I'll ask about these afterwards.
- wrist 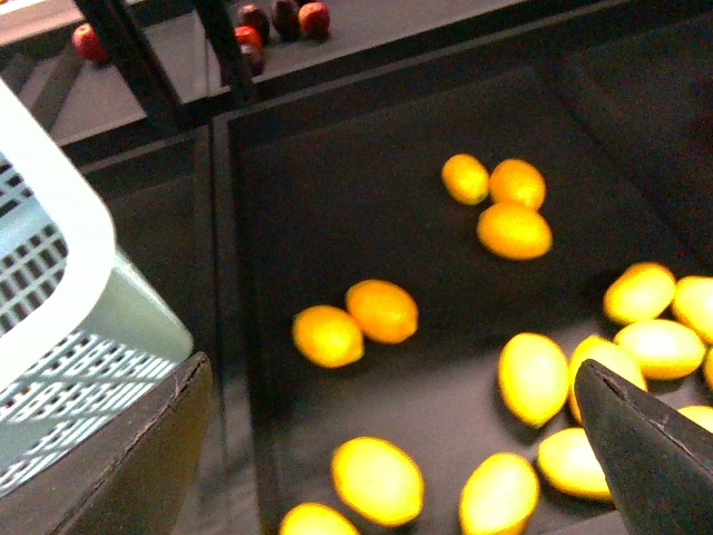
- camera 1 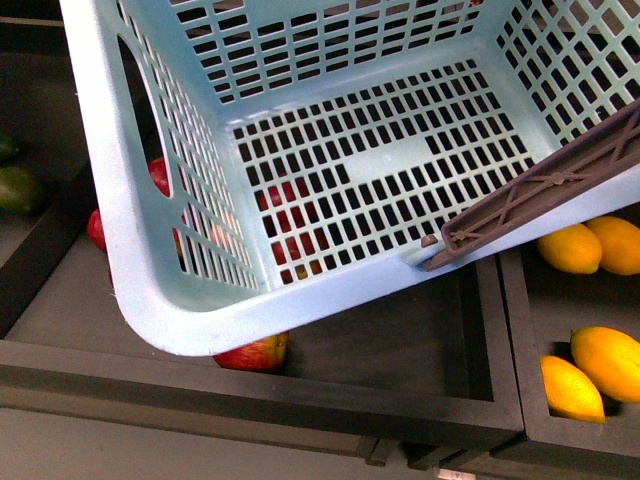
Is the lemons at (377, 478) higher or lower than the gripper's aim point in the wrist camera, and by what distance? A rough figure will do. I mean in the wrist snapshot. 271 mm down
